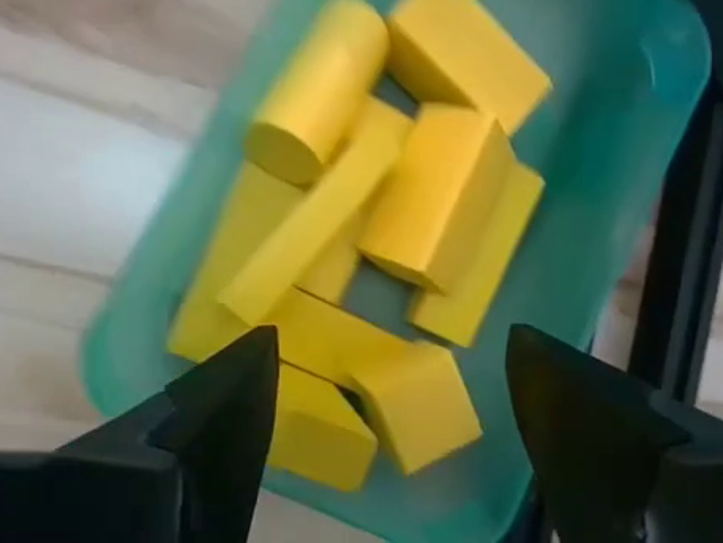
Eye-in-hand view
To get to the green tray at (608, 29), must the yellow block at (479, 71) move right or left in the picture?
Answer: right
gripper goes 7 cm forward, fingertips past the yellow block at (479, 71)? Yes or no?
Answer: No.
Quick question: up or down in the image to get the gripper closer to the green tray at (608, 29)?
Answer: up
